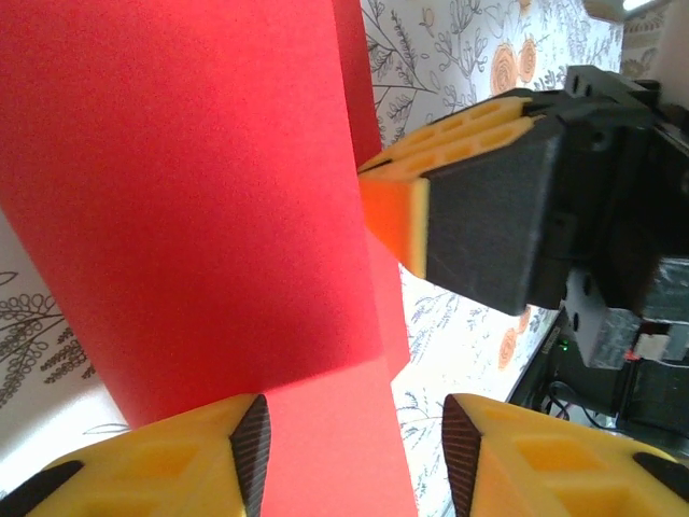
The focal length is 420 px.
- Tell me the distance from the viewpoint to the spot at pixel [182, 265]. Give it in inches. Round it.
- 3 in.
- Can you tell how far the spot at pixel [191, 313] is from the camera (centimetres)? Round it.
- That's 9 cm.
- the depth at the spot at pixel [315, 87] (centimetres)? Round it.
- Roughly 9 cm from the viewpoint.
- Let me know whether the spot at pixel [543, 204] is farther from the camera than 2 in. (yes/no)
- Yes.
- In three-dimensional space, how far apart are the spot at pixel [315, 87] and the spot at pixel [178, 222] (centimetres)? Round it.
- Roughly 4 cm in a straight line.
